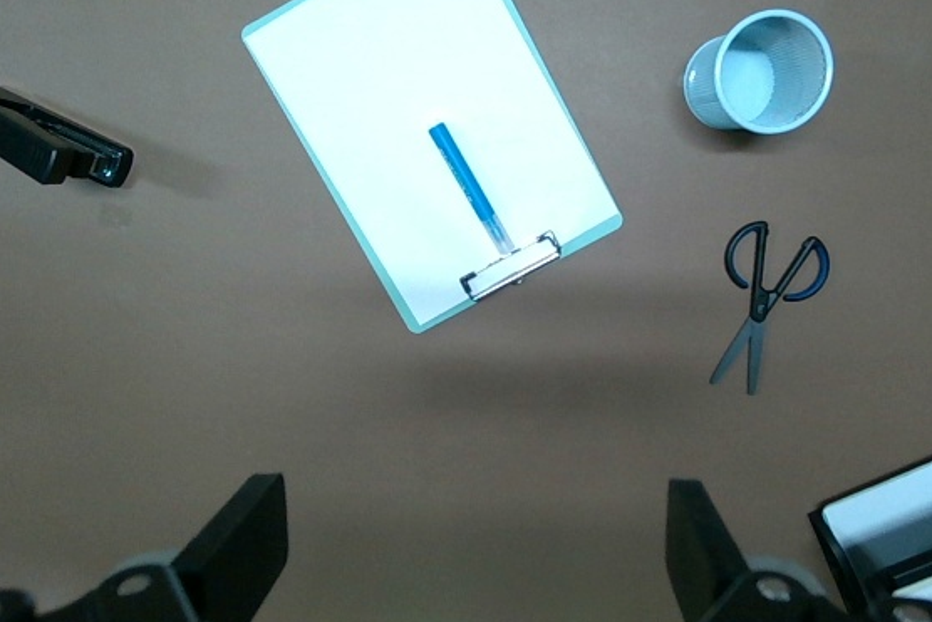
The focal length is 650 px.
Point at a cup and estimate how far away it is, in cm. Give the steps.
Pixel: (758, 79)
Opposite edges: (686, 71), (832, 71)
Span in pixels = 832 - 686 = 146 px
True span ≈ 11.5 cm
Depth = focal length × true span / span in pixels = 650 × 11.5 / 146 = 51.2 cm
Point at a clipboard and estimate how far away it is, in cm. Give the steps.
Pixel: (411, 42)
Opposite edges: (325, 185), (544, 64)
Span in pixels = √((544 - 325)² + (185 - 64)²) = 250 px
True span ≈ 22.2 cm
Depth = focal length × true span / span in pixels = 650 × 22.2 / 250 = 57.7 cm
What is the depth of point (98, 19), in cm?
55.8
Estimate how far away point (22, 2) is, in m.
0.555
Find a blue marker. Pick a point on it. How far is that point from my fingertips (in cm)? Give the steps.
Where the fingertips would meet: at (482, 495), depth ≈ 16.4 cm
Blue marker: at (438, 131), depth ≈ 56.4 cm
Forward = object depth - fingertip depth = 56.4 - 16.4 = 40.0 cm
Right of the fingertips ≈ -6.5 cm
Down from the fingertips ≈ -17.1 cm
Total distance = √(forward² + right² + down²) = √(40.0² + (-6.5)² + (-17.1)²) = 44.0 cm
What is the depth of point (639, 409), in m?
0.619
